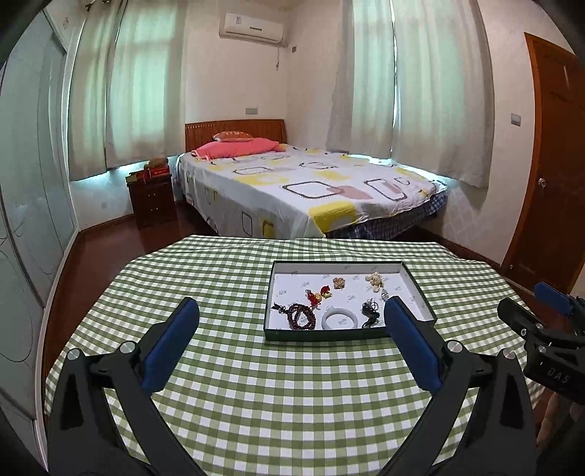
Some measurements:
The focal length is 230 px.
Not the pixel distance, the real one: how far is pixel (283,104) from the red-and-gold charm near (324,293)? 305.5 cm
depth of pixel (279,159) 183.0 cm
Can you see the shallow dark-rimmed tray? Write 1 for yes and 0 for no. 1
Find the green-checked counter and give the pixel. (256,385)
